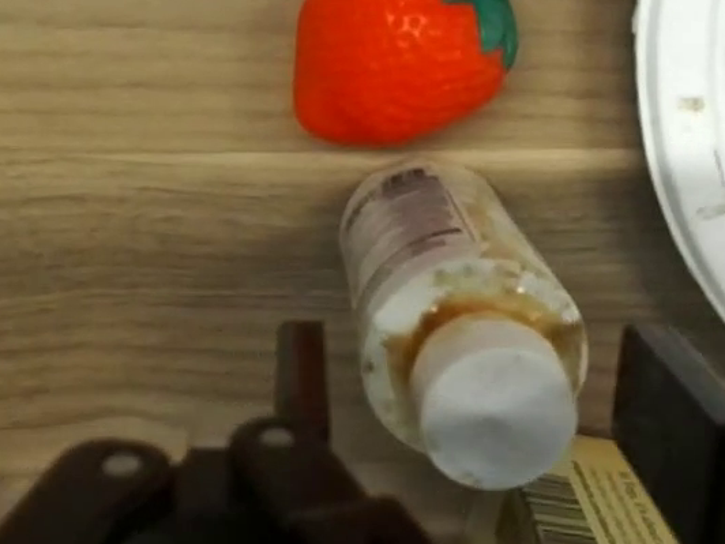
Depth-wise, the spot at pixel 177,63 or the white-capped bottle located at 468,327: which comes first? The white-capped bottle located at 468,327
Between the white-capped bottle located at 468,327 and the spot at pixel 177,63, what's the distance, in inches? 4.3 inches
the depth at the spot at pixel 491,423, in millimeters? 164 millimeters
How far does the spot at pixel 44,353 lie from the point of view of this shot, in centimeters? 26.0 centimeters
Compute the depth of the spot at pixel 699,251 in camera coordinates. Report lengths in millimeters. 237 millimeters
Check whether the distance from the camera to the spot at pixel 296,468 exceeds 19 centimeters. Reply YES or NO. NO
